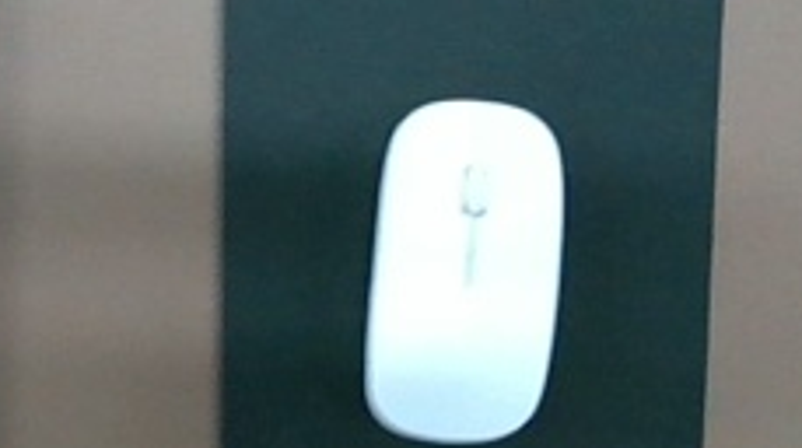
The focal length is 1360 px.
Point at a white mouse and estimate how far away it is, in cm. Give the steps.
Location: (460, 323)
Edge pixels: (449, 441), (483, 103)
Span in pixels = √((483 − 449)² + (441 − 103)²) = 340 px
Real span ≈ 11.2 cm
Distance from the camera = focal length × real span ÷ span in pixels = 1360 × 11.2 ÷ 340 = 44.8 cm
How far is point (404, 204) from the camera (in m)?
0.44
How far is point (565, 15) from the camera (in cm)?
43.6
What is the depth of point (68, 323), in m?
0.45
